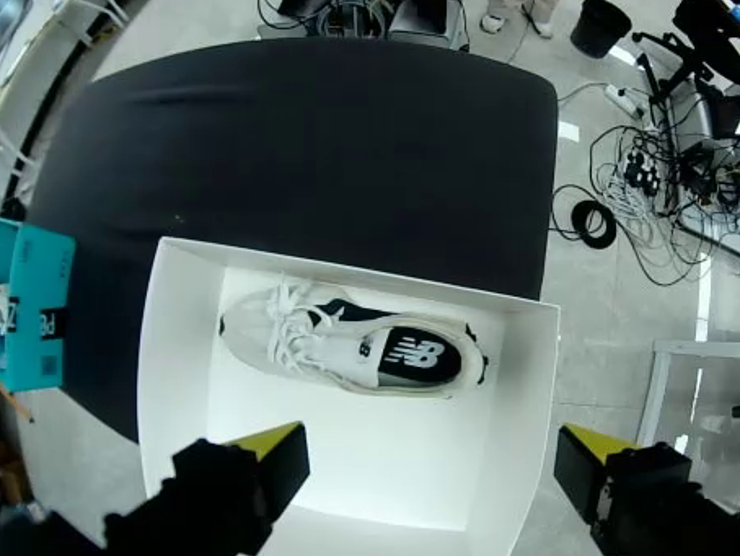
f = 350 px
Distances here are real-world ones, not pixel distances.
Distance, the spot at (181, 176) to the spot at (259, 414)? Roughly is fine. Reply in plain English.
Straight line: 0.37m.
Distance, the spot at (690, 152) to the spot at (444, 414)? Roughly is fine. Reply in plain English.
Straight line: 1.56m.
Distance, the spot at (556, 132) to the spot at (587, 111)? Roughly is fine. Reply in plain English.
Straight line: 1.18m.
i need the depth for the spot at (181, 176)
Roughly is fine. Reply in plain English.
It's roughly 0.47m from the lens.
